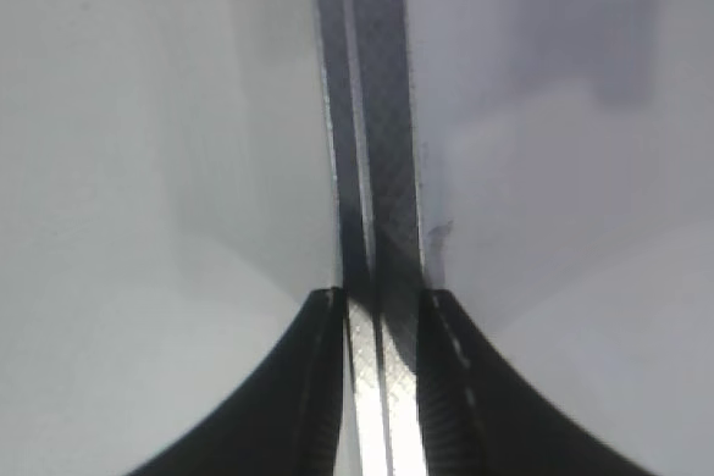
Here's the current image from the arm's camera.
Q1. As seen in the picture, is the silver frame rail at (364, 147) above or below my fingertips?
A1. above

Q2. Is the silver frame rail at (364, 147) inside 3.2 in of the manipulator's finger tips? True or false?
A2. true

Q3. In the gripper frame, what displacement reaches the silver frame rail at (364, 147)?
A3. left 0.1 in; up 1.3 in; forward 0.7 in

